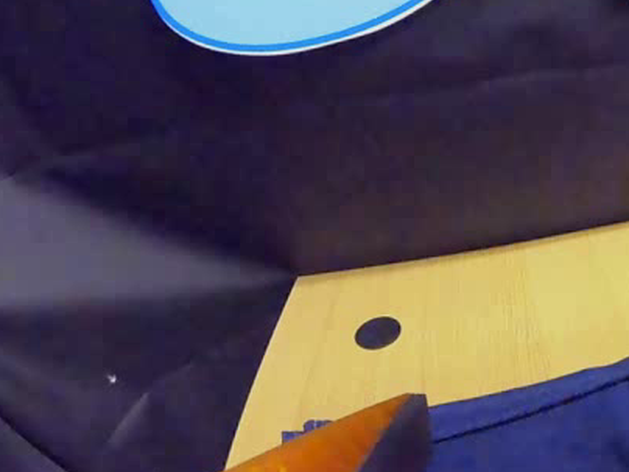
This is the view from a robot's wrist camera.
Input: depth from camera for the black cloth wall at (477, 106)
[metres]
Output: Roughly 0.403 m from the viewpoint.
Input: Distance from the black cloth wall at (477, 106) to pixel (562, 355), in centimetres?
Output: Roughly 26.7 cm in a straight line.
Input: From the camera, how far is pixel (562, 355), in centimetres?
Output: Roughly 39.4 cm.
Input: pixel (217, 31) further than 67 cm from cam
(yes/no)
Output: No
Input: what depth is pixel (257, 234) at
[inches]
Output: The camera is 22.8 in from pixel (257, 234).
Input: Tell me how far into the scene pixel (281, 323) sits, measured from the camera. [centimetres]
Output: 59.9 cm.
